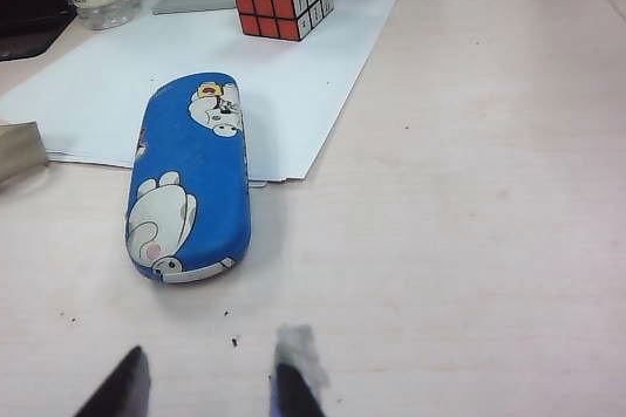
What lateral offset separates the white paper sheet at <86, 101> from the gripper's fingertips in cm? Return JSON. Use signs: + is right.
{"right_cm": -13.5}

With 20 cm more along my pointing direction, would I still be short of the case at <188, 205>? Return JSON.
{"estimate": false}

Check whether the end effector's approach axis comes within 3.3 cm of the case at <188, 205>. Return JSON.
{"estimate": false}

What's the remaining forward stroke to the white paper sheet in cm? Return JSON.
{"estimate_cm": 31.5}

